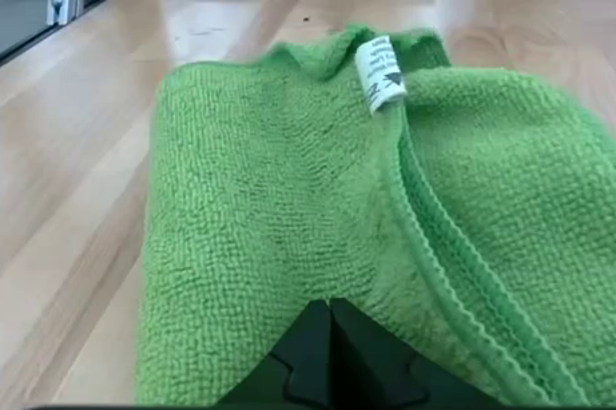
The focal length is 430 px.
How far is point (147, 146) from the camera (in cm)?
20.1
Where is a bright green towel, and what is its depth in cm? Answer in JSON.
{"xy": [461, 211], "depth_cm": 11.7}
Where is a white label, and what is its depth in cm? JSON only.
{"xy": [381, 78], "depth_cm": 13.7}
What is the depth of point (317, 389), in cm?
6.3
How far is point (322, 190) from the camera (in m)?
0.139
